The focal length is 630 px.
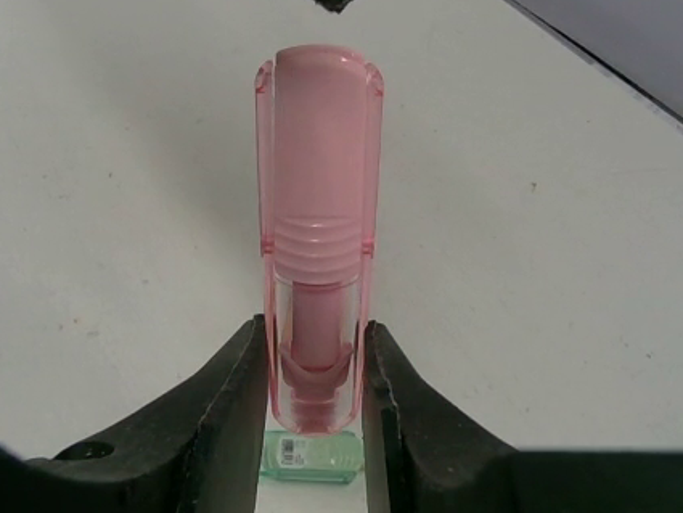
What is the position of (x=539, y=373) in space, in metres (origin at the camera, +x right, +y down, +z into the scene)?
(0.121, 0.072, 0.383)

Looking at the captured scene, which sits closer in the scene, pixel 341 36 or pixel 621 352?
pixel 621 352

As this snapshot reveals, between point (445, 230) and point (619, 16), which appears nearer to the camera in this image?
point (445, 230)

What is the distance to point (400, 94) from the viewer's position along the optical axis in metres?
0.528

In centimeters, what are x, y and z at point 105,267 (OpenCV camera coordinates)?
(-14.7, 0.7, 39.0)

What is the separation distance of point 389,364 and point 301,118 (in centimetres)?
5.1

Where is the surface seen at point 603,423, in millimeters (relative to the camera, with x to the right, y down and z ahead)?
(155, 99, 368)

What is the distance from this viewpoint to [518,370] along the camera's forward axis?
0.382m

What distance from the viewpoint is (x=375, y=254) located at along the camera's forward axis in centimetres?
42.3

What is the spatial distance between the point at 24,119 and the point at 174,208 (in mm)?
140

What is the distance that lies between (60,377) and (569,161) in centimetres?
40.0

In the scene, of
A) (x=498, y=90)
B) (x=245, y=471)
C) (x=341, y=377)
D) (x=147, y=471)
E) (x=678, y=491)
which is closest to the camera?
(x=678, y=491)

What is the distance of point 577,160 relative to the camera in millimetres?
506

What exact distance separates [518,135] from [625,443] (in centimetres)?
25.7

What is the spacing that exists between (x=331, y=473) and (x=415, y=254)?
16.4 centimetres

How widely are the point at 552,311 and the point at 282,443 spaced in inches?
7.88

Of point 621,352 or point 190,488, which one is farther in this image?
point 621,352

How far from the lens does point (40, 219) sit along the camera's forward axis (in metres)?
0.406

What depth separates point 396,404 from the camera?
3.72 inches

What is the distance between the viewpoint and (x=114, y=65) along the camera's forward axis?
506mm

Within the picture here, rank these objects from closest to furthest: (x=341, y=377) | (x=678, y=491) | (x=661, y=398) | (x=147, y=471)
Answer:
(x=678, y=491) → (x=147, y=471) → (x=341, y=377) → (x=661, y=398)

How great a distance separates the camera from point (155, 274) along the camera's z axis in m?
0.392

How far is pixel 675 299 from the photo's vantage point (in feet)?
1.415
